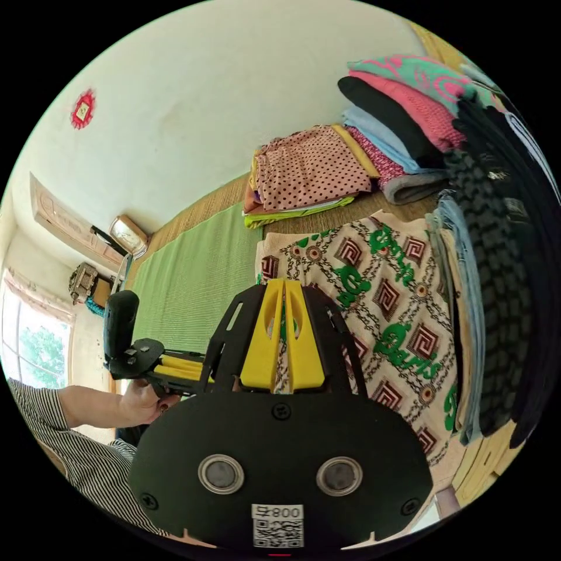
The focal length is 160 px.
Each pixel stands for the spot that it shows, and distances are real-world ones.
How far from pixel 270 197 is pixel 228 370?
0.334 meters

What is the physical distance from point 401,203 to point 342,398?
1.315 feet

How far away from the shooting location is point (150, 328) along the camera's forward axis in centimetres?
55.9

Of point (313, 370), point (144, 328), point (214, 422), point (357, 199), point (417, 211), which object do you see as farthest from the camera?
point (144, 328)

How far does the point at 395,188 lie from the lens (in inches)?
9.92

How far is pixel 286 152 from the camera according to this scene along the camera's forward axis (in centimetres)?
37.2

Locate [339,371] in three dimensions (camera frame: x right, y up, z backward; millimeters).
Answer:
(24, -37, -61)

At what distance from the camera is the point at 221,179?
67.0 centimetres

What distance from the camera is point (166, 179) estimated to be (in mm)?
609

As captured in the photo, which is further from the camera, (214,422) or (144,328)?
(144,328)

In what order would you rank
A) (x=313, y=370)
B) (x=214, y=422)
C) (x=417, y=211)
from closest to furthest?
(x=214, y=422) < (x=313, y=370) < (x=417, y=211)

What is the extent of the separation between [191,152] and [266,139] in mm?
334

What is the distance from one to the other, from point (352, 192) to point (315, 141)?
23.8 centimetres

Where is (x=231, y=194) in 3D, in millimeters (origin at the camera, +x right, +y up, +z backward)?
(-218, 381, -623)

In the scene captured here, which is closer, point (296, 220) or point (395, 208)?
point (395, 208)

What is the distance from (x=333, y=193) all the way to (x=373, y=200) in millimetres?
107

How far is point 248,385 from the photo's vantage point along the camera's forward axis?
0.058 meters

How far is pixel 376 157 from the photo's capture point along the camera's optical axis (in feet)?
0.939

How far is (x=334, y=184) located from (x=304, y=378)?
14.23 inches

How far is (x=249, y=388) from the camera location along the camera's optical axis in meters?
0.057

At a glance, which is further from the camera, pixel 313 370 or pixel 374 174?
pixel 374 174

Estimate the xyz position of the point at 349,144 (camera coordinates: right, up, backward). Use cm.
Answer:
(17.5, 36.7, -31.8)

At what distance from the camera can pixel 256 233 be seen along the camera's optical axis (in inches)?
18.03
